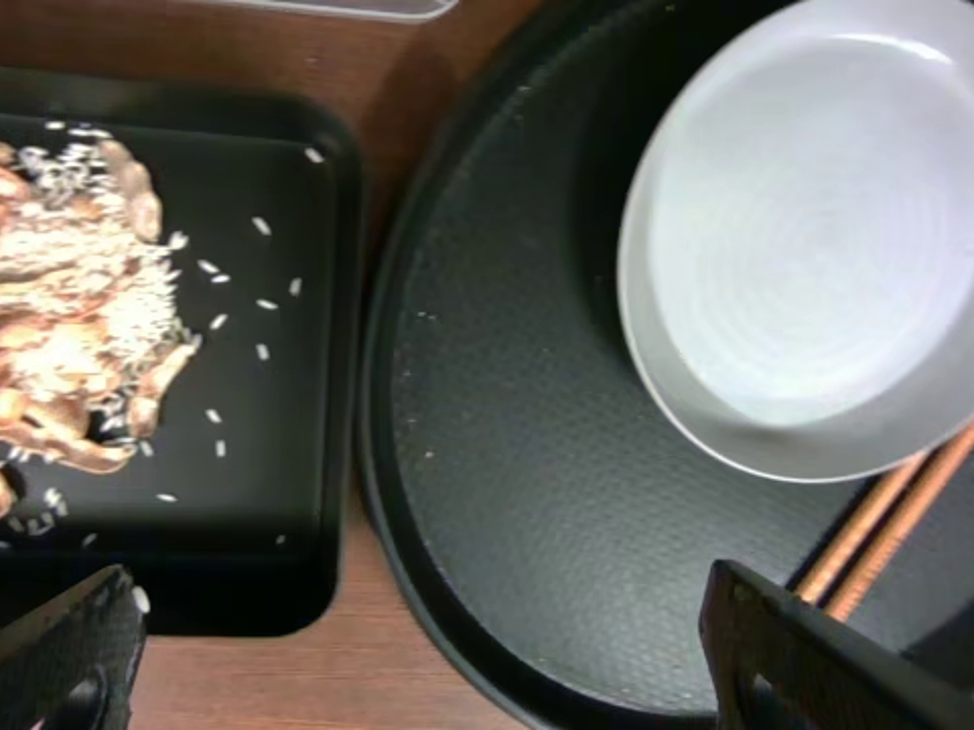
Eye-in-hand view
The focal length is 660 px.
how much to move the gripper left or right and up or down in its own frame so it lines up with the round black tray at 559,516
right 5.7 centimeters, down 11.1 centimeters
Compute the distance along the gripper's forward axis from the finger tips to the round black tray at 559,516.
15.7 centimeters
